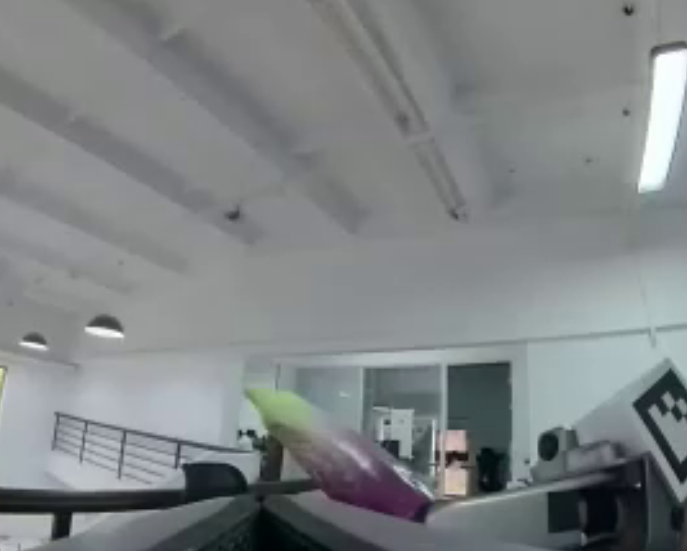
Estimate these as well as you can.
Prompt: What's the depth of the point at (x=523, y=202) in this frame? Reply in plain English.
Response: The distance between the lens and the point at (x=523, y=202) is 3.92 meters.

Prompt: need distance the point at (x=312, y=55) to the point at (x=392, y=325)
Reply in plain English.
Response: distance from the point at (x=312, y=55) to the point at (x=392, y=325) is roughly 2.71 meters

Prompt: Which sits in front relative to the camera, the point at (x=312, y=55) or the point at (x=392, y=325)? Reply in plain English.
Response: Weighing the point at (x=312, y=55) against the point at (x=392, y=325) for camera distance, the nearer is the point at (x=312, y=55).

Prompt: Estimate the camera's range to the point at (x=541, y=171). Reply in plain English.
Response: The camera is separated from the point at (x=541, y=171) by 3.52 meters.

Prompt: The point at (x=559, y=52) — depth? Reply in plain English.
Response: The scene depth at the point at (x=559, y=52) is 2.42 meters.

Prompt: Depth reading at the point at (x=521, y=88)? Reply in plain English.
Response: In camera coordinates, the point at (x=521, y=88) has a depth of 2.74 meters.

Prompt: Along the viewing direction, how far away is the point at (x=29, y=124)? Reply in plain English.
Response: The distance between the lens and the point at (x=29, y=124) is 3.09 meters.

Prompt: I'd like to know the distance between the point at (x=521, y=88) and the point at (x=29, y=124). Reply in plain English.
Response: The segment joining the point at (x=521, y=88) and the point at (x=29, y=124) has a length of 4.60 meters.

